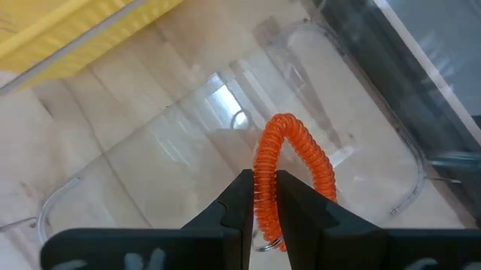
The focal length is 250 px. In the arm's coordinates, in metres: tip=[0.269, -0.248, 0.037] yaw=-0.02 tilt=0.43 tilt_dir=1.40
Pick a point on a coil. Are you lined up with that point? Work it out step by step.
Coil: at (264, 169)
Going straight down, the gripper lands at: (266, 177)
Gap right in the image: about -0.001 m
Gap up in the image: about 0.003 m
Image right, in the arm's axes = (cos(yaw), sin(yaw)) = (cos(-0.02), sin(-0.02)) = (1.000, -0.020)
Image up, in the arm's axes = (-sin(yaw), cos(yaw)) = (0.020, 1.000)
Move = gap right * image right + gap up * image up = -0.001 * (1.000, -0.020) + 0.003 * (0.020, 1.000) = (-0.001, 0.003) m
Target = tip + move = (0.269, -0.248) + (-0.001, 0.003) = (0.268, -0.245) m
Distance to move = sqrt((-0.001)^2 + 0.003^2) = 0.003 m
Lined up (within 0.02 m)? 0.003 < 0.02, so yes
